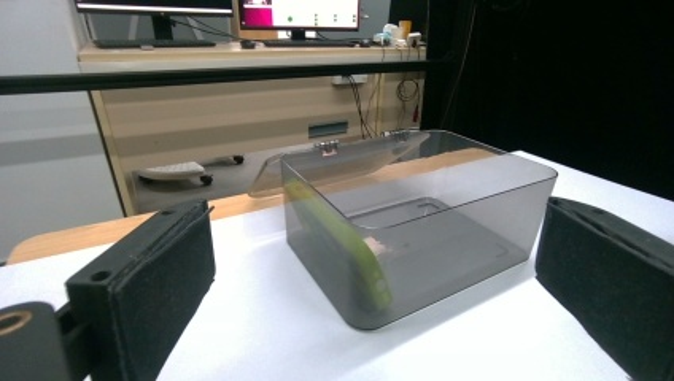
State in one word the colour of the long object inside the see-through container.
Green
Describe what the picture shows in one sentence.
A transparent grey box with its lid open and a long green object inside sits on a white surface between two black gripper fingers, with a desk and computer screens in the background.
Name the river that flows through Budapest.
The Danube
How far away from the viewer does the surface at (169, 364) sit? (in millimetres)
245 mm
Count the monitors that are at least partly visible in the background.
Two monitors
